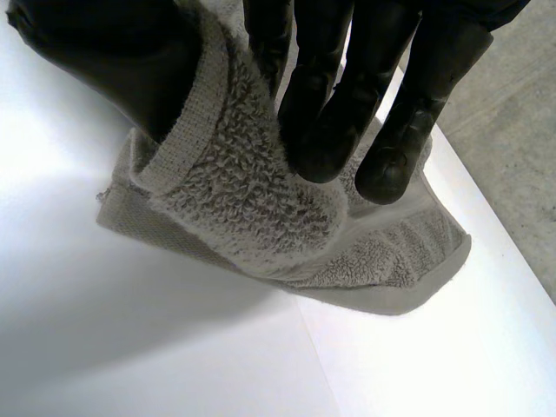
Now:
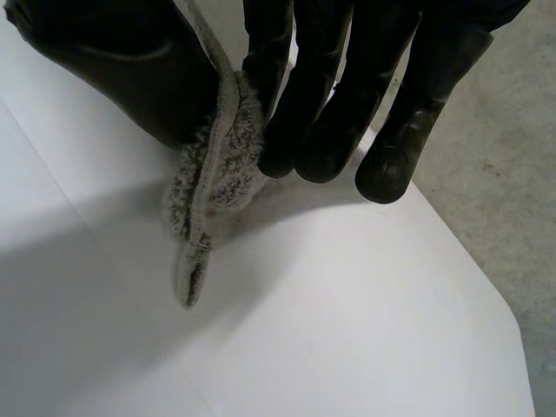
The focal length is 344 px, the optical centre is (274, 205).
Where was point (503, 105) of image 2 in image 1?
out of view
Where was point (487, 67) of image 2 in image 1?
out of view
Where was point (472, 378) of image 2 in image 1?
out of view
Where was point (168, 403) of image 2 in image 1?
out of view
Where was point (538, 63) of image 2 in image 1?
out of view
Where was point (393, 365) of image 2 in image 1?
out of view
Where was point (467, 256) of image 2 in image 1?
out of view
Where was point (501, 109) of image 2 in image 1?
out of view
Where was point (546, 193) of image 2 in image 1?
out of view
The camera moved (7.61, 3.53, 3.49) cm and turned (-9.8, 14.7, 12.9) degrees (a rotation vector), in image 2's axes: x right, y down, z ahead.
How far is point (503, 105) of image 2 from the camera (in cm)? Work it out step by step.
In image 1: out of view, so can't triangulate
Depth by eye: about 51.0 cm
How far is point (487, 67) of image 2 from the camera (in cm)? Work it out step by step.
In image 1: out of view, so can't triangulate
Depth by eye: about 50.6 cm
